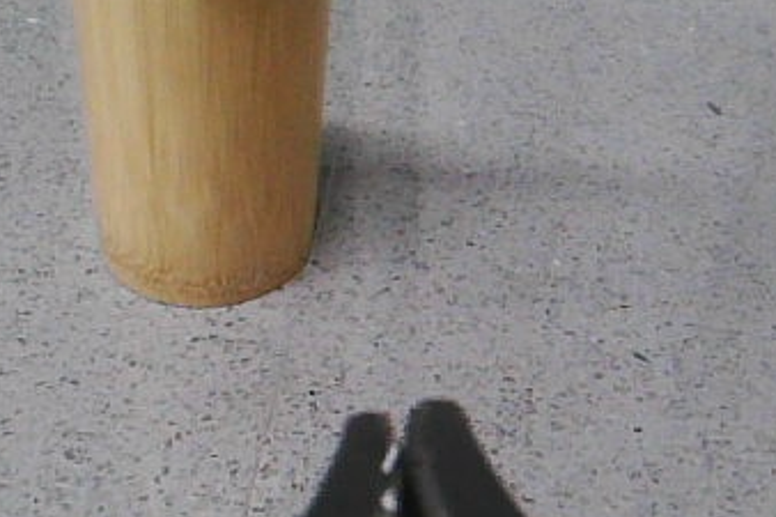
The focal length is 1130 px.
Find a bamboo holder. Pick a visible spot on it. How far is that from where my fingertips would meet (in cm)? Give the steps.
Where the fingertips would meet: pixel (425, 495), depth ~ 11.7 cm
Bamboo holder: pixel (203, 44), depth ~ 32.7 cm
Ahead = object depth - fingertip depth = 32.7 - 11.7 = 21.0 cm
Right of the fingertips ~ -5.9 cm
Down from the fingertips ~ -7.2 cm
Total distance = sqrt(ahead**2 + right**2 + down**2) = sqrt(21.0**2 + (-5.9)**2 + (-7.2)**2) = 23.0 cm
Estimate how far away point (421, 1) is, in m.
0.59
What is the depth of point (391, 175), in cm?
46.7
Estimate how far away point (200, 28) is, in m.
0.32
